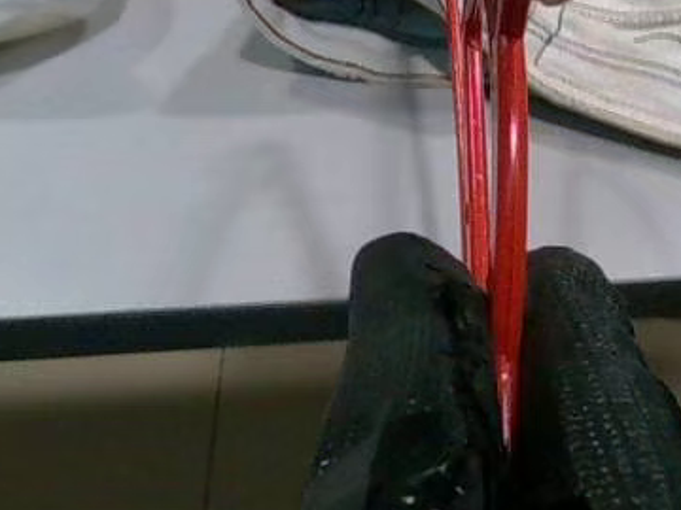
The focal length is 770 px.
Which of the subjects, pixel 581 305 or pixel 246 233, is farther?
pixel 246 233

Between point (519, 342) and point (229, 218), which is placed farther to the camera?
point (229, 218)

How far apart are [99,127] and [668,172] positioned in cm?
19.2

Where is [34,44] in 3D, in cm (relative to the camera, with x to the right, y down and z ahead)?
(-12.3, -8.5, 31.6)

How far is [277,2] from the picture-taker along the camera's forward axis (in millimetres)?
283

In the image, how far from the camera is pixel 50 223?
22.8cm

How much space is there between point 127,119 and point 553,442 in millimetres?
236

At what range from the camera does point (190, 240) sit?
8.71 inches

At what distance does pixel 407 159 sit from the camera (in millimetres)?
248

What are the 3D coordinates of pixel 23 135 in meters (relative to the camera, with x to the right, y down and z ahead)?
(-0.105, -0.041, 0.265)

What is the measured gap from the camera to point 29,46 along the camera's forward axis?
1.032 ft

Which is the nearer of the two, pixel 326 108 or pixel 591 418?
pixel 591 418

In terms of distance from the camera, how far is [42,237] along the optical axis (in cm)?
22.4

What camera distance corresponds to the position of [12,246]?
221mm

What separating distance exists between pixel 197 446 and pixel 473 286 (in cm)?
94.6

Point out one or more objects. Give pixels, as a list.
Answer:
- hanger (470, 0)

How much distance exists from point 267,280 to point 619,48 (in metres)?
0.159

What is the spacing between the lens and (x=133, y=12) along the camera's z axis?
0.339m
